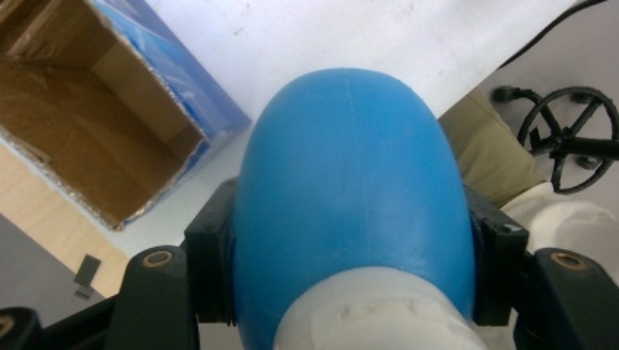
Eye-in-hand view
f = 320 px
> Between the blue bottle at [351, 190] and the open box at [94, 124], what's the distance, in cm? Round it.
29cm
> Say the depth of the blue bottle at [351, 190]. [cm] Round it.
7cm
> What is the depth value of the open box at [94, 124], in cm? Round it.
27cm
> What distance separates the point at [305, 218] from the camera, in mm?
70mm
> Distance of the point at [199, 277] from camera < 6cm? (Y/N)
N
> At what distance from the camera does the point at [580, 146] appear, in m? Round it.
0.90m
